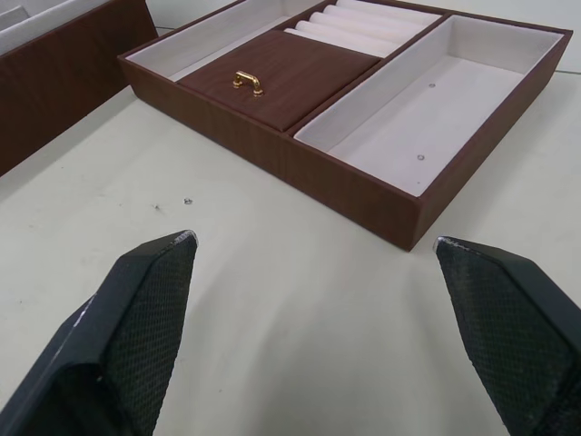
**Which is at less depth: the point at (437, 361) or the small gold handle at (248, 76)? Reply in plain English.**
Comparing the point at (437, 361) with the small gold handle at (248, 76), the nearer to the camera is the point at (437, 361).

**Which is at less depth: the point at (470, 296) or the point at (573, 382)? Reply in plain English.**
Comparing the point at (470, 296) with the point at (573, 382), the nearer to the camera is the point at (573, 382).

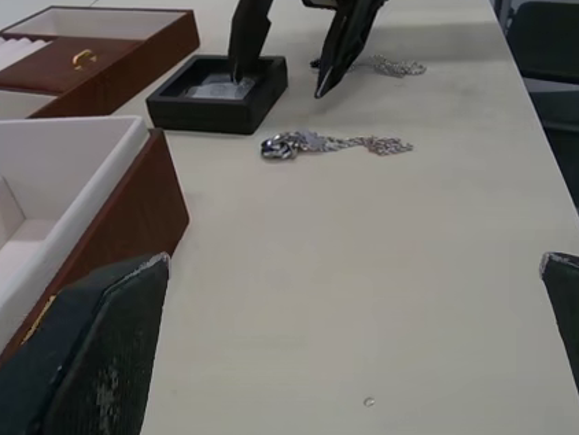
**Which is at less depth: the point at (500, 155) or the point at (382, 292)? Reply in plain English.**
Comparing the point at (500, 155) with the point at (382, 292), the nearer to the camera is the point at (382, 292).

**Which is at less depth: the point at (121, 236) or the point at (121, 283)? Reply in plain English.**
Comparing the point at (121, 236) with the point at (121, 283), the nearer to the camera is the point at (121, 283).

